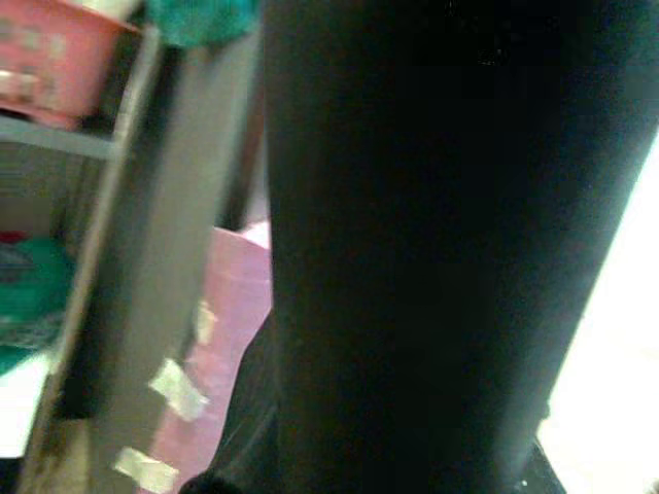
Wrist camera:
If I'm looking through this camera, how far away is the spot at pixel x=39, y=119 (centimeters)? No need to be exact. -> 43 centimeters
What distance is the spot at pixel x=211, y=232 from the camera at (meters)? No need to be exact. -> 0.34 meters
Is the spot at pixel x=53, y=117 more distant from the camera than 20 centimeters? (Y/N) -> Y
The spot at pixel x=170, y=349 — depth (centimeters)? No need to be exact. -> 40 centimeters
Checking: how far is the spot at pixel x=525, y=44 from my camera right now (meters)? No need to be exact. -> 0.05 meters
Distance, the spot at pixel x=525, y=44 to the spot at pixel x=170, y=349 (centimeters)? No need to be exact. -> 42 centimeters
